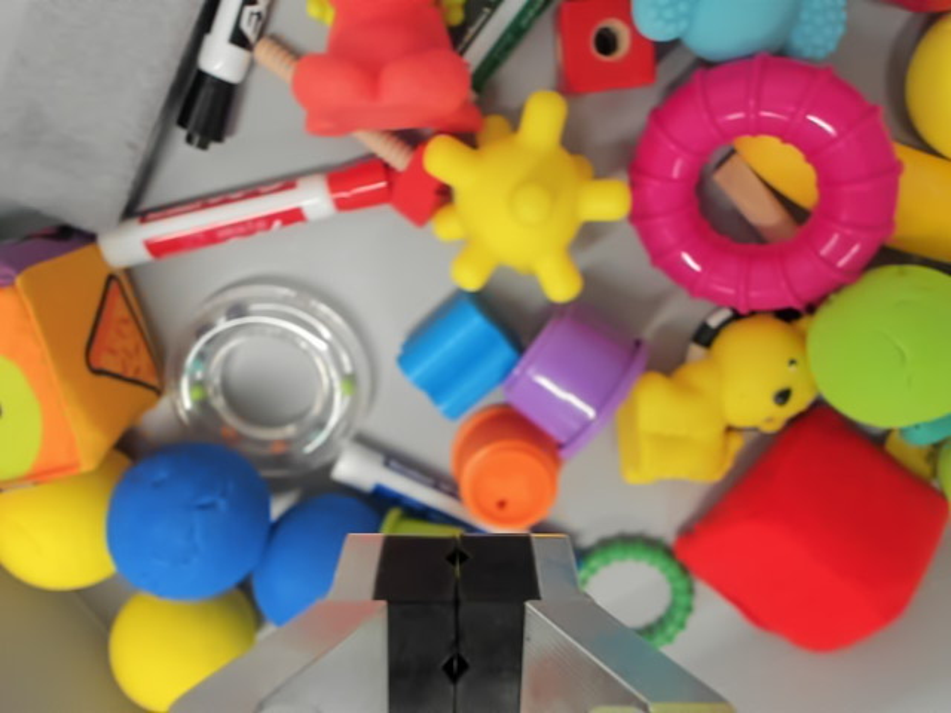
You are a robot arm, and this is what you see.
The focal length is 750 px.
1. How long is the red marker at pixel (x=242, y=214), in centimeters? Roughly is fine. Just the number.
12
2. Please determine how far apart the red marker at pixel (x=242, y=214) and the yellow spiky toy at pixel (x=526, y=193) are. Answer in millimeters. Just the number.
114
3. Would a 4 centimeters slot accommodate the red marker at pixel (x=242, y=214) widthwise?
yes
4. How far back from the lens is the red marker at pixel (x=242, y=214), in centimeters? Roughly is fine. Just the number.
29
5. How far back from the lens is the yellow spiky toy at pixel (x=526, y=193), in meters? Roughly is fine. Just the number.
0.26
